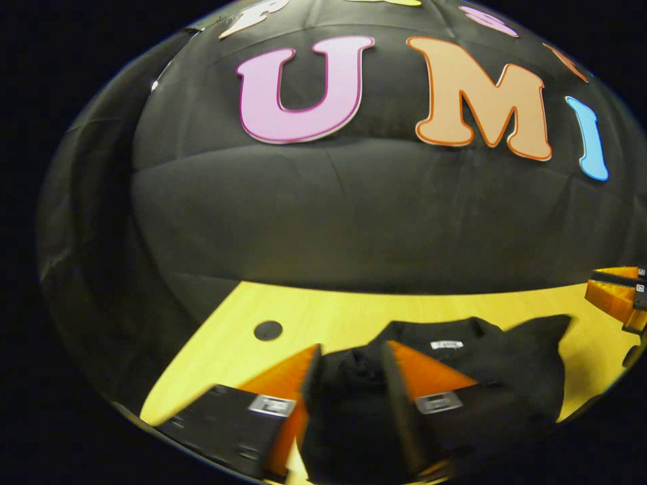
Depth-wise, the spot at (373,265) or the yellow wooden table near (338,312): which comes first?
The yellow wooden table near (338,312)
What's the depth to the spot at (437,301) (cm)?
37.1 centimeters
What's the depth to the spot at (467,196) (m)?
0.329 meters
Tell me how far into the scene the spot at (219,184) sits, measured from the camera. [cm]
38.3 centimeters
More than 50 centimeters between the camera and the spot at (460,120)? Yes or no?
No
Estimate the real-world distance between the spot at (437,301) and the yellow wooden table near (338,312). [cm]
20.1 centimeters
